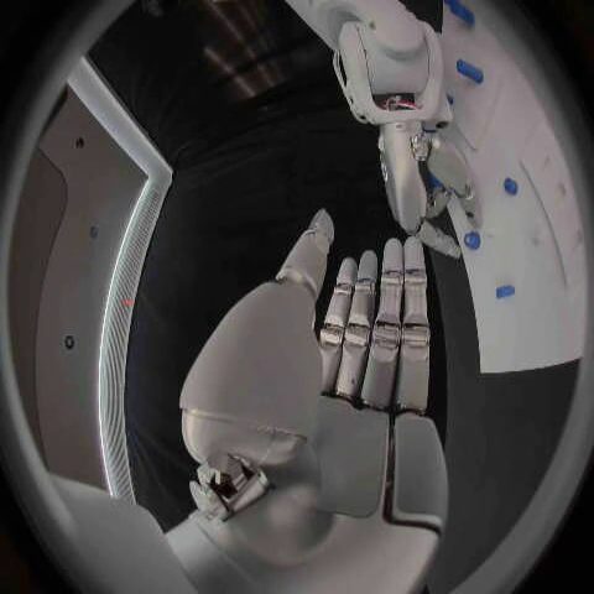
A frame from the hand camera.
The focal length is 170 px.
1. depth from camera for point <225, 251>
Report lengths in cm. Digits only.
82.8
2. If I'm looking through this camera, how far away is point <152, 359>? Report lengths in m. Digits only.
0.800
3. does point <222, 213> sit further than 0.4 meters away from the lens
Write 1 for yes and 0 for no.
1
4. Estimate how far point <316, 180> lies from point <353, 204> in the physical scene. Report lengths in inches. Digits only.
9.1
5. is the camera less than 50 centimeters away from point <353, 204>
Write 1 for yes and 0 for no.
0
